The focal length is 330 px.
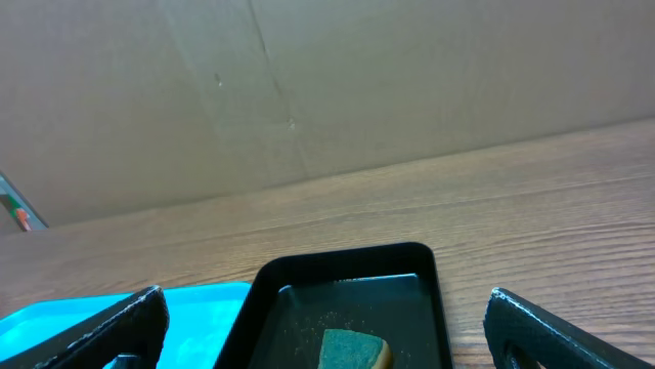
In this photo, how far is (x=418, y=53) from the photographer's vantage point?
1.718 feet

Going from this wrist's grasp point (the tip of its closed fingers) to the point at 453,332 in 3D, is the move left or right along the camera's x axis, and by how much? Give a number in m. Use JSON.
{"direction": "right", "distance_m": 0.111}

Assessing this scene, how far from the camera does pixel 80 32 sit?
58.5cm

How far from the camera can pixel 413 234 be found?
0.42m

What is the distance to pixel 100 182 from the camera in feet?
2.52

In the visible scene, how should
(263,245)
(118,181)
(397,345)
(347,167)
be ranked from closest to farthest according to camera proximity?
(397,345), (263,245), (347,167), (118,181)

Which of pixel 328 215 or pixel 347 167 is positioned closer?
pixel 328 215

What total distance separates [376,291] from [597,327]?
0.595 feet

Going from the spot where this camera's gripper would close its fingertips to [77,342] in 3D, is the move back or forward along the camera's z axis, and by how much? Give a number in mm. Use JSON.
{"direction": "back", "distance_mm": 32}

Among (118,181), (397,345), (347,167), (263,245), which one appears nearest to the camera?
(397,345)

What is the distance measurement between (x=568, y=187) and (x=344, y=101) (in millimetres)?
351

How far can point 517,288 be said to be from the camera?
0.30 metres

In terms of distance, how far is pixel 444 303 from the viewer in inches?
12.34

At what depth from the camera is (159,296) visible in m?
0.09

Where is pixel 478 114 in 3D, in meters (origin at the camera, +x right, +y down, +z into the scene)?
(0.260, -0.116, 0.558)

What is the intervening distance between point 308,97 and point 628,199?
0.46 m

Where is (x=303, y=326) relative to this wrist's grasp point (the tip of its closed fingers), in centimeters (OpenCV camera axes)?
(-2.1, 10.8, 23.5)

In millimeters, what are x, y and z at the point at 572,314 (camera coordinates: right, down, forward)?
(203, 107, 269)

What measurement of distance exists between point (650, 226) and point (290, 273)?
0.37 meters

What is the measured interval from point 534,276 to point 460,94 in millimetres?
332

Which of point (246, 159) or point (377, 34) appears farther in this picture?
point (246, 159)

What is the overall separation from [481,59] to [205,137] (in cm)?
51.0

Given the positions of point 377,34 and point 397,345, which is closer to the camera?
point 397,345

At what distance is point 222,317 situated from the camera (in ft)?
1.23

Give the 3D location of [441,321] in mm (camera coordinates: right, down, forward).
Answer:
(96, 113, 272)

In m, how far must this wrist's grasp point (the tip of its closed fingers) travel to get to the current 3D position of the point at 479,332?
0.24

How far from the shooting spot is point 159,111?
0.64 metres
